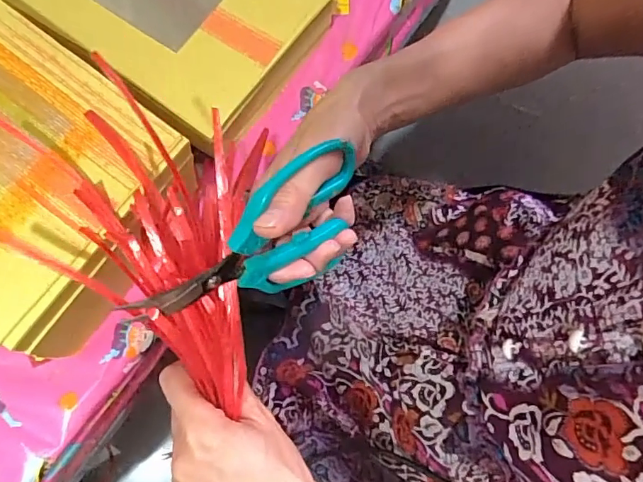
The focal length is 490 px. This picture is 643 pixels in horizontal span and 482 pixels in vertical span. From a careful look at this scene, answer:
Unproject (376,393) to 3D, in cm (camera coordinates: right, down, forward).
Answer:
(5.0, 14.5, 47.3)

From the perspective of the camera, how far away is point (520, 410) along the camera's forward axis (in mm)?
305

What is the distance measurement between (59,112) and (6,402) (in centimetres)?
21.4

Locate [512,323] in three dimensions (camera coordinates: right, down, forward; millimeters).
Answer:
(123, 55, 339)

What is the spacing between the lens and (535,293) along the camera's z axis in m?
0.327

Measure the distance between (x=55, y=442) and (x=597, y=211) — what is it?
15.07 inches

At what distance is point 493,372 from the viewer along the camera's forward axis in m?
0.335

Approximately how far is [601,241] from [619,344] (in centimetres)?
5.8

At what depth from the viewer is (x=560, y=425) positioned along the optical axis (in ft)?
0.878

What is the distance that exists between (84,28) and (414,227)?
0.353 metres

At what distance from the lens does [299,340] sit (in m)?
0.545

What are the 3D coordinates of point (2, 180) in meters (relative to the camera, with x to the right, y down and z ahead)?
(-0.192, -0.036, 0.276)

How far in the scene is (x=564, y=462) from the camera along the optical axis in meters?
0.257

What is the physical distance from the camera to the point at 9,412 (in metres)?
0.333

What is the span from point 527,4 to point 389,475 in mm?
390

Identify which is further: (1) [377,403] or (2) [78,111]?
(1) [377,403]

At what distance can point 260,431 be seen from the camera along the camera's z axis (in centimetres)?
28.5

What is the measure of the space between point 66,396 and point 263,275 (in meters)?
0.186

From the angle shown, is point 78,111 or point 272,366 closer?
point 78,111

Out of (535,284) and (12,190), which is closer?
(12,190)

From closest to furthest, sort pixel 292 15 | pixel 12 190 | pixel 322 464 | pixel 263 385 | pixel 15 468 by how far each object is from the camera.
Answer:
pixel 12 190, pixel 15 468, pixel 292 15, pixel 322 464, pixel 263 385

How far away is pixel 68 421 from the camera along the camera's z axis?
0.339m

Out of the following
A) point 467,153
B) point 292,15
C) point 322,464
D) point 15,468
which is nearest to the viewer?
point 15,468
